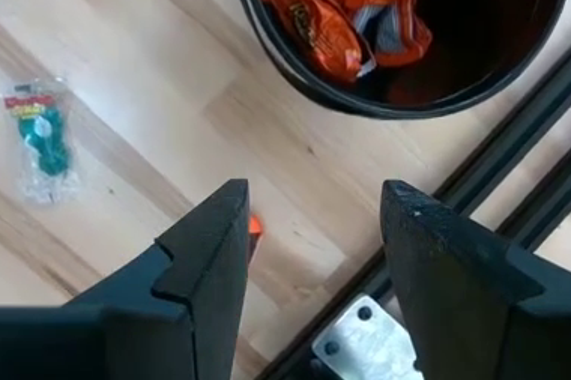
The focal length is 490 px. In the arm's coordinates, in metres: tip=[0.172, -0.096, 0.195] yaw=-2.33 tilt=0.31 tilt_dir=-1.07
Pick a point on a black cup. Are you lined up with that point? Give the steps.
Black cup: pixel (487, 8)
Going straight down, the gripper lands at: (265, 132)
Gap right in the image ≈ 0.114 m
Gap up in the image ≈ 0.071 m
Image right, in the arm's axes = (cos(yaw), sin(yaw)) = (cos(-2.33), sin(-2.33)) = (-0.688, -0.725)
Image up, in the arm's axes = (-sin(yaw), cos(yaw)) = (0.725, -0.688)
Move = gap right · image right + gap up · image up = 0.114 · (-0.688, -0.725) + 0.071 · (0.725, -0.688) = (-0.027, -0.131) m
New position = tip + move = (0.172, -0.096) + (-0.027, -0.131) = (0.145, -0.227) m
Length of the move = √((-0.027)² + (-0.131)²) = 0.134 m
Lined up (within 0.02 m)? 0.134 ≥ 0.02, so no
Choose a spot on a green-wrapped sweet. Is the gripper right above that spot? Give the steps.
Green-wrapped sweet: pixel (38, 138)
Going straight down, the gripper lands at: (265, 132)
Gap right in the image ≈ -0.136 m
Gap up in the image ≈ -0.002 m
Image right, in the arm's axes = (cos(yaw), sin(yaw)) = (cos(-2.33), sin(-2.33)) = (-0.688, -0.725)
Image up, in the arm's axes = (-sin(yaw), cos(yaw)) = (0.725, -0.688)
Move = gap right · image right + gap up · image up = -0.136 · (-0.688, -0.725) + (-0.002) · (0.725, -0.688) = (0.092, 0.100) m
New position = tip + move = (0.172, -0.096) + (0.092, 0.100) = (0.264, 0.004) m
Length of the move = √(0.092² + 0.100²) = 0.136 m
Lined up (within 0.02 m)? 0.136 ≥ 0.02, so no
